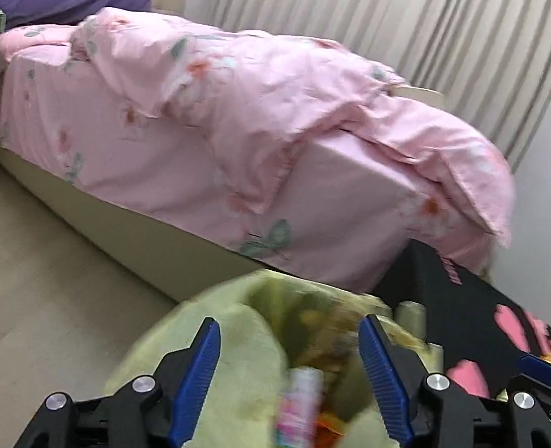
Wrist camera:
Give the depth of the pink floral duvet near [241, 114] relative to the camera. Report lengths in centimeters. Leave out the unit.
41.9
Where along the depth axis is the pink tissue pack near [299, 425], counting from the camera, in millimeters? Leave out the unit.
196
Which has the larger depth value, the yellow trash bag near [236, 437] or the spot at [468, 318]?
spot at [468, 318]
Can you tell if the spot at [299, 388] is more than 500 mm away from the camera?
nope
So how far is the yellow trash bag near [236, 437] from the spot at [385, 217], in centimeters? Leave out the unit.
41.1
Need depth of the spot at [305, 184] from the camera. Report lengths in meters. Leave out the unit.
0.509
